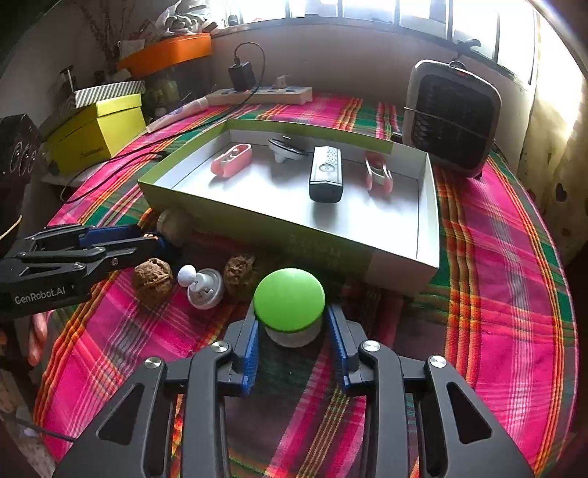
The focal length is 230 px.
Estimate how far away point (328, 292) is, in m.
0.134
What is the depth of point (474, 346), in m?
0.100
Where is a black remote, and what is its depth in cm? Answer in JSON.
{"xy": [325, 183], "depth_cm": 16.8}
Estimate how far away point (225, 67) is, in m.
0.485
